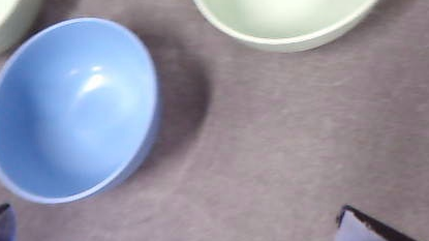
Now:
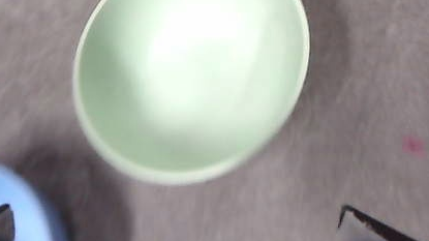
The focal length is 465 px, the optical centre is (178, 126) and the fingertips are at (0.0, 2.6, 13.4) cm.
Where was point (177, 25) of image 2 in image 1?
out of view
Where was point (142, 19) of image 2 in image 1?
out of view
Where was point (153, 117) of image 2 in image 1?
[246, 9]
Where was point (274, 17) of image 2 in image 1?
out of view
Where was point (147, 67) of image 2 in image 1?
out of view
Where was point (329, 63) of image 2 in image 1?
out of view
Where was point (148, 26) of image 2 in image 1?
out of view
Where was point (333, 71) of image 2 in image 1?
out of view
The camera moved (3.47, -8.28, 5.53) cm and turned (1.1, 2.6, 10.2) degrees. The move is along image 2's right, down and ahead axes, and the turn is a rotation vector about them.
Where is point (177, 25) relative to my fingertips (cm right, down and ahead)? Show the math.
Same point in image 1: out of view, so can't triangulate
Depth by eye ≈ 31.3 cm
Right of the camera = (x − centre x) × depth ÷ focal length = (177 − 178) × 31.3 ÷ 465 = -0.1 cm
Down from the camera = (y − centre y) × depth ÷ focal length = (25 − 126) × 31.3 ÷ 465 = -6.8 cm
From the fingertips = (right, down, depth) − fingertips = (-0.1, -6.8, 31.3) − (0.0, 2.6, 13.4) = (-0.1, -9.4, 17.9) cm
Between the fingers? no
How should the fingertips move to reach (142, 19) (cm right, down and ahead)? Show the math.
Same point in image 1: out of view, so can't triangulate
Depth by eye ≈ 30.7 cm
Right of the camera = (x − centre x) × depth ÷ focal length = (142 − 178) × 30.7 ÷ 465 = -2.4 cm
Down from the camera = (y − centre y) × depth ÷ focal length = (19 − 126) × 30.7 ÷ 465 = -7.1 cm
From the fingertips = (right, down, depth) − fingertips = (-2.4, -7.1, 30.7) − (0.0, 2.6, 13.4) = (-2.4, -9.7, 17.3) cm
Between the fingers? no
